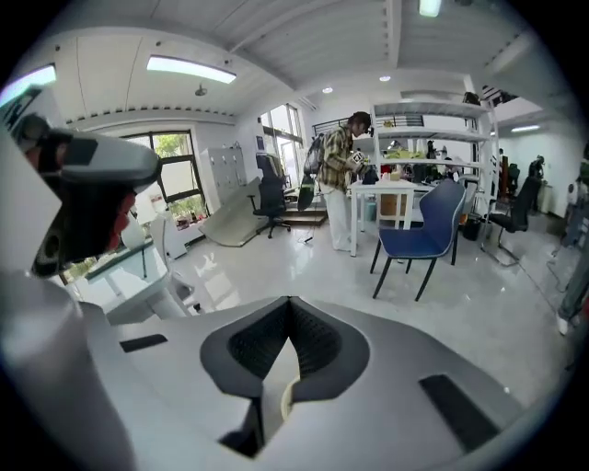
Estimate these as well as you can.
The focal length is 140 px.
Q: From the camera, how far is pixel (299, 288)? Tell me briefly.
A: About 3.9 ft from the camera.
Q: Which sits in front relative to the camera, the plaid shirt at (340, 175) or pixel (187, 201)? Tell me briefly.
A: The closer one is the plaid shirt at (340, 175).
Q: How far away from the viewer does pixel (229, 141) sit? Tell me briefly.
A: It's about 10.5 ft away.
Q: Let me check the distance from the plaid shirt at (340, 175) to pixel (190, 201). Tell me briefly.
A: They're about 11.1 ft apart.
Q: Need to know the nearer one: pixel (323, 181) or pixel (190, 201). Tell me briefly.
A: Pixel (323, 181), by the look of it.
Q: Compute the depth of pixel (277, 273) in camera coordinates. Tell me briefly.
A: Depth: 4.8 ft.
